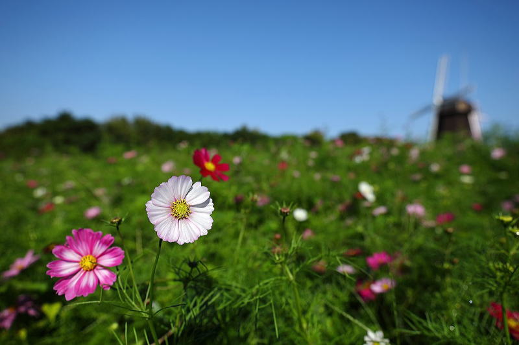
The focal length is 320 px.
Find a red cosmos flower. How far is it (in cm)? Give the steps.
Location: (210, 165)
Edges: (194, 152), (228, 179)
Size in the image = sqrt((228 - 194)^2 + (179 - 152)^2) = 43 px
Actual size: about 6.3 cm
Depth = focal length * actual size / size in the image = 320 * 6.3 / 43 = 46.9 cm
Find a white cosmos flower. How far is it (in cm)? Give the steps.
Location: (180, 210)
Edges: (168, 179), (193, 241)
Size in the image = sqrt((193 - 168)^2 + (241 - 179)^2) = 67 px
Actual size: about 6.4 cm
Depth = focal length * actual size / size in the image = 320 * 6.4 / 67 = 30.6 cm
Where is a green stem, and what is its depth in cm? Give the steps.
Location: (130, 267)
Edges: (117, 224), (143, 308)
Size in the image = sqrt((143 - 117)^2 + (308 - 224)^2) = 88 px
Actual size: about 8.2 cm
Depth = focal length * actual size / size in the image = 320 * 8.2 / 88 = 29.8 cm
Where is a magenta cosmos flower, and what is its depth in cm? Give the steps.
Location: (84, 263)
Edges: (54, 288), (113, 240)
Size in the image = sqrt((113 - 54)^2 + (288 - 240)^2) = 76 px
Actual size: about 7.9 cm
Depth = focal length * actual size / size in the image = 320 * 7.9 / 76 = 33.3 cm
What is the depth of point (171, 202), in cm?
30.9
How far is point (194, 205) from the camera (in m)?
0.319
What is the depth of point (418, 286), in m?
0.696
